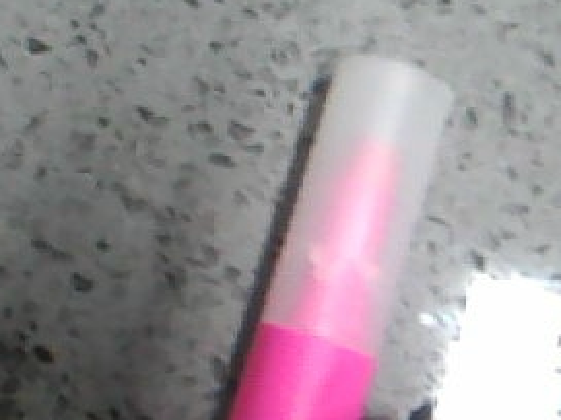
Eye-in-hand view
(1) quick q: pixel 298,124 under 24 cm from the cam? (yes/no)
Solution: yes
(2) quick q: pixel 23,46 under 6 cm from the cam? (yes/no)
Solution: no
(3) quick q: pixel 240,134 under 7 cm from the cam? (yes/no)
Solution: no
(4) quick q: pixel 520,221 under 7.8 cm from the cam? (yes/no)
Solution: no
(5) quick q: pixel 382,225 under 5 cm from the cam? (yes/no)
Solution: no
